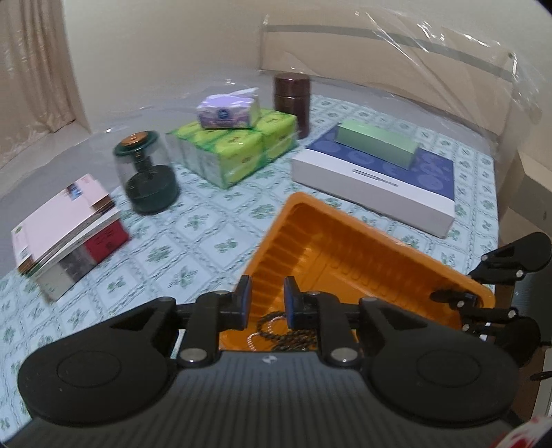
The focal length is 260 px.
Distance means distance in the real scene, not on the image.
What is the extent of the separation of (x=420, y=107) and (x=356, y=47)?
0.473 meters

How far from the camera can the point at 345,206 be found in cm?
49.2

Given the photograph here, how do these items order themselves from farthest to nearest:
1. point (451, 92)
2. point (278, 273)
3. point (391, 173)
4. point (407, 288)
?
point (451, 92), point (391, 173), point (278, 273), point (407, 288)

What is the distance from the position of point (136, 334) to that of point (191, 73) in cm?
150.3

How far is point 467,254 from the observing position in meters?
0.378

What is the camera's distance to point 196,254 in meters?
0.422

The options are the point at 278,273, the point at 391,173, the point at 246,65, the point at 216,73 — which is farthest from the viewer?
the point at 246,65

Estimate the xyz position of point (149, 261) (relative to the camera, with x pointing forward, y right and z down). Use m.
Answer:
(0.416, -0.211, 0.075)

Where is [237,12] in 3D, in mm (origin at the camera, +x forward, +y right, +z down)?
(1199, -198, -1270)

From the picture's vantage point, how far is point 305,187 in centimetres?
53.5

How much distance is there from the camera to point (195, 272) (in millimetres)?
394

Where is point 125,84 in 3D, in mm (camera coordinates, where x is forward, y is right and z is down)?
(993, -706, -659)

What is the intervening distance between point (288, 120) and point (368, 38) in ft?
3.104

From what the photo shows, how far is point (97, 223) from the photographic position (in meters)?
0.382

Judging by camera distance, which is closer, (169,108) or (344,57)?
(169,108)

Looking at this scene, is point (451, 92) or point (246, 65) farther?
point (246, 65)

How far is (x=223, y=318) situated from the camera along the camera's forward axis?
0.089 metres

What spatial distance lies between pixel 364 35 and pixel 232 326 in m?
1.482

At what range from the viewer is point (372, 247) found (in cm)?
26.3

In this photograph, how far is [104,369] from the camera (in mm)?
46

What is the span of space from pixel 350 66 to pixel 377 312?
1478mm

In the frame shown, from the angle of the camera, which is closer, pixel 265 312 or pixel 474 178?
pixel 265 312

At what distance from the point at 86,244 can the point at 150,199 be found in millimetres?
164
